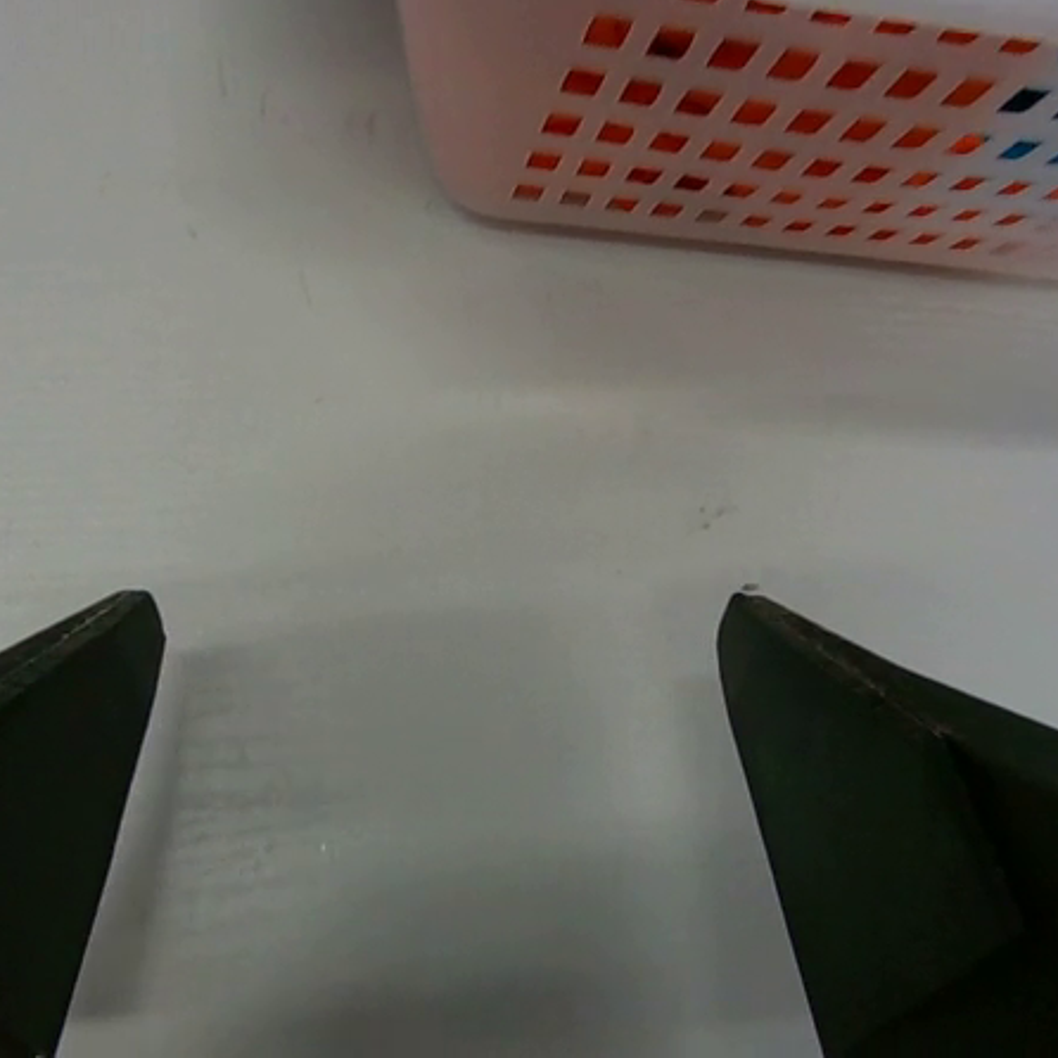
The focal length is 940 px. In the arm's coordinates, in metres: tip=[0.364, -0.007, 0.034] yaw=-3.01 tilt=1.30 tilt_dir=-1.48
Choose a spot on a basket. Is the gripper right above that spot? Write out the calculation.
Basket: at (904, 91)
Where the gripper would land: (411, 666)
Error right in the image ≈ 0.073 m
Error up in the image ≈ 0.081 m
Image right, in the arm's axes = (cos(yaw), sin(yaw)) = (cos(-3.01), sin(-3.01)) = (-0.991, -0.131)
Image up, in the arm's axes = (-sin(yaw), cos(yaw)) = (0.131, -0.991)
Move = error right * image right + error up * image up = 0.073 * (-0.991, -0.131) + 0.081 * (0.131, -0.991) = (-0.062, -0.090) m
Target = tip + move = (0.364, -0.007) + (-0.062, -0.090) = (0.302, -0.097) m
Distance to move = sqrt((-0.062)^2 + (-0.090)^2) = 0.109 m
Lined up (within 0.02 m)? 0.109 >= 0.02, so no
